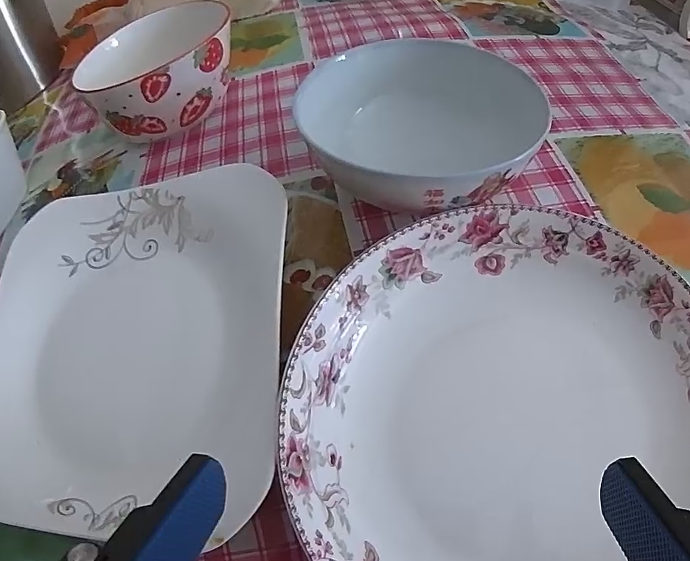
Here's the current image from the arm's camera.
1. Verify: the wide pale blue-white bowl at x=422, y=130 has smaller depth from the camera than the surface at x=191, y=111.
yes
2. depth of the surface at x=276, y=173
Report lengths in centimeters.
That's 24.8cm.
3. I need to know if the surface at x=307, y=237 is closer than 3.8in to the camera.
no
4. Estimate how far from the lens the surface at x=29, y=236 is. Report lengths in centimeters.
Estimated at 21.0cm.
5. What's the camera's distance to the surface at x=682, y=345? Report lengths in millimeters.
Roughly 152mm from the viewpoint.
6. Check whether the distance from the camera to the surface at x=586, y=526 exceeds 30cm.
no
